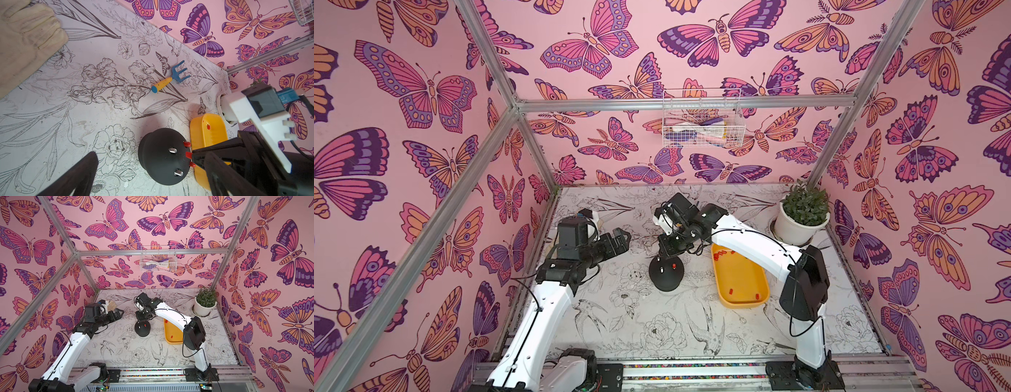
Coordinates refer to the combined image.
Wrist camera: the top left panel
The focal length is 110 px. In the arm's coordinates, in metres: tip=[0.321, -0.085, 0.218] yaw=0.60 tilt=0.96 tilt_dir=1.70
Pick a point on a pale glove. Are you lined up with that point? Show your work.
Pale glove: pixel (25, 39)
Going straight down, the gripper lands at: (103, 146)
Gap right in the picture ≈ -0.179 m
Gap up in the picture ≈ 0.193 m
Picture right, in the arm's axes = (cos(yaw), sin(yaw)) = (cos(0.60), sin(0.60)) = (0.825, 0.565)
Picture up, in the arm's axes = (-sin(yaw), cos(yaw)) = (-0.565, 0.825)
Move = gap right × picture right + gap up × picture up = -0.179 × (0.825, 0.565) + 0.193 × (-0.565, 0.825) = (-0.257, 0.058) m
New position = tip + move = (0.321, -0.085) + (-0.257, 0.058) = (0.064, -0.027) m
Distance to move = √((-0.257)² + 0.058²) = 0.263 m
Lined up (within 0.02 m)? 0.263 ≥ 0.02, so no
